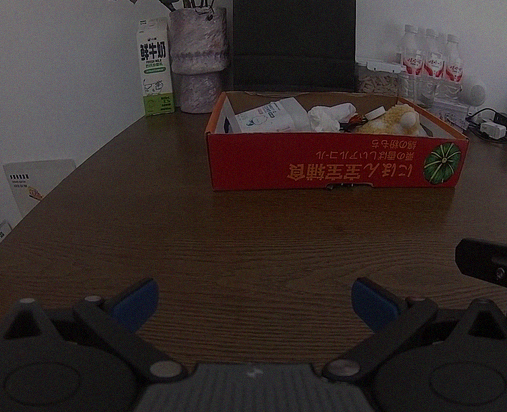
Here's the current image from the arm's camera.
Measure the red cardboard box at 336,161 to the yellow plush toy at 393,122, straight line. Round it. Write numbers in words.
twelve centimetres
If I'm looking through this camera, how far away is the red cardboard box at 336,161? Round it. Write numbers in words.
thirty-three centimetres
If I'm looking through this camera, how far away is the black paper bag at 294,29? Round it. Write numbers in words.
fifty-four centimetres
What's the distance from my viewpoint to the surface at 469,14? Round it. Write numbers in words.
fifty-two centimetres
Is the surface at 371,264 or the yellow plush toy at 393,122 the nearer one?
the surface at 371,264
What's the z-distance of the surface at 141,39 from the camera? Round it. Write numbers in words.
fifty-eight centimetres
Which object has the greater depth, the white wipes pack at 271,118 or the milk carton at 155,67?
the milk carton
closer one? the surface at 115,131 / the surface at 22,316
the surface at 22,316
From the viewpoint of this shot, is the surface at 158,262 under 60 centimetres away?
yes
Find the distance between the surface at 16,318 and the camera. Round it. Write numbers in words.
seven centimetres
